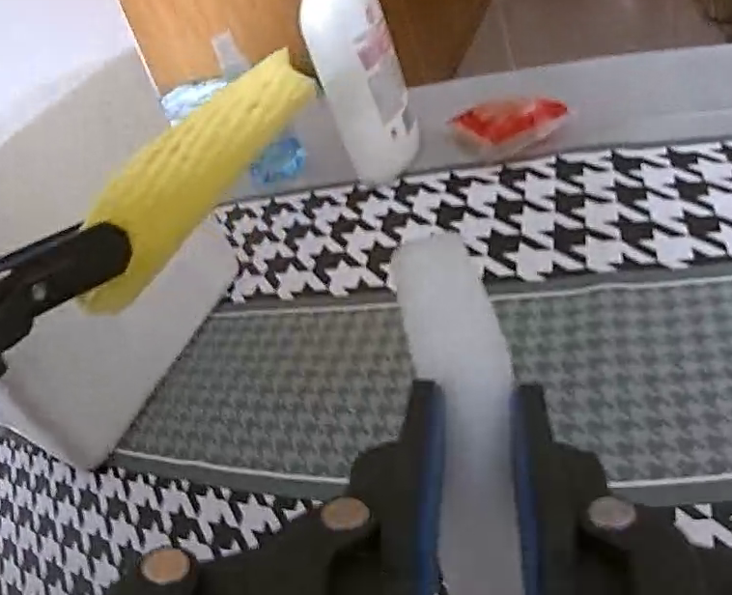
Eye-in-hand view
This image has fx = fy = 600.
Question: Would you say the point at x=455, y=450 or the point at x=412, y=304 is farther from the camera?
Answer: I think the point at x=412, y=304.

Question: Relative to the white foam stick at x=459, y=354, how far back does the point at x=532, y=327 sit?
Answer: About 13.6 cm.

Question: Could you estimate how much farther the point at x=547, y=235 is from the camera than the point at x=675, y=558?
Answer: It's 24.2 cm deeper.

